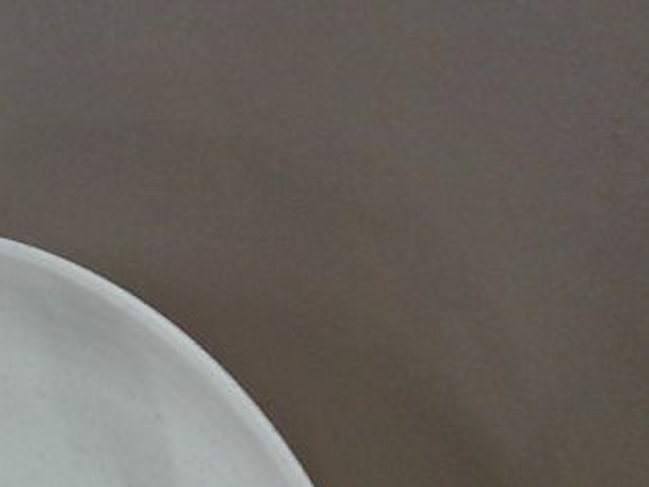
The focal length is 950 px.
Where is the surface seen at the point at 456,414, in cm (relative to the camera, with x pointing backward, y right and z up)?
(-18.7, 2.6, -3.3)

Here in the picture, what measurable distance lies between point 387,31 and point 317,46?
0.01 meters

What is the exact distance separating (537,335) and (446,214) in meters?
0.03

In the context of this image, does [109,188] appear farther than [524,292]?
Yes

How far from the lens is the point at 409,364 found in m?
0.19

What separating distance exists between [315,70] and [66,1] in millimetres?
60

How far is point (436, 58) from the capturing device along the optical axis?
7.30 inches

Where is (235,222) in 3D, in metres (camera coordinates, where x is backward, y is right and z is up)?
(-0.198, -0.019, 0.004)

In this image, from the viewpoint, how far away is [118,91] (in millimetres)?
204

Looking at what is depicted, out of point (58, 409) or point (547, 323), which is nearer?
point (547, 323)

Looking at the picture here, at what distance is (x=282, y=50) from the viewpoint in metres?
0.19

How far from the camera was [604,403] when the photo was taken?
179 mm

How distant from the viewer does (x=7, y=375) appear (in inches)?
8.26

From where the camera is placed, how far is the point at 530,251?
182mm

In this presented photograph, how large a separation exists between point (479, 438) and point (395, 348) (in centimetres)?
2.4

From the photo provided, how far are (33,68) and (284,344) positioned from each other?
84 mm

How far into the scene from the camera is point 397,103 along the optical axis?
188mm

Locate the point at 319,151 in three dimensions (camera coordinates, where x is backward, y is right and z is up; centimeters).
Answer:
(-19.2, -0.1, 1.8)

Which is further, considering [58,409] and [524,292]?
[58,409]

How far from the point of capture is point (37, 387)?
0.681 ft
